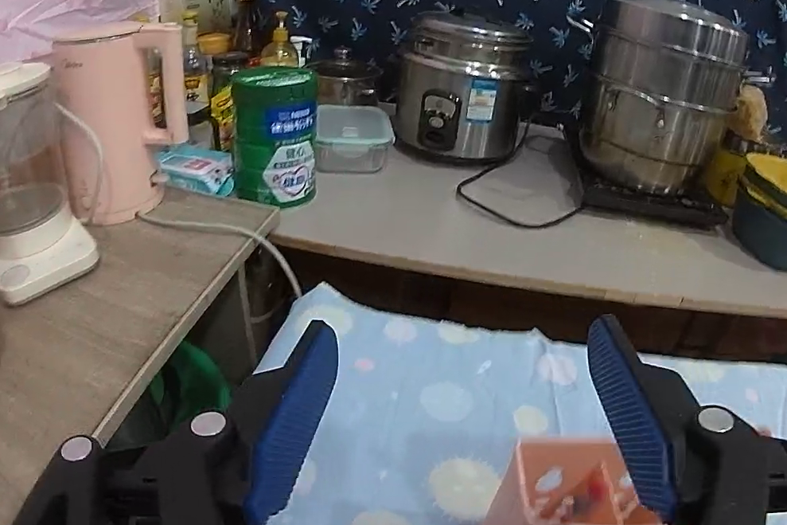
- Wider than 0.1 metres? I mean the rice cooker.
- yep
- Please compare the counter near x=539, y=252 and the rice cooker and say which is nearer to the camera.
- the counter
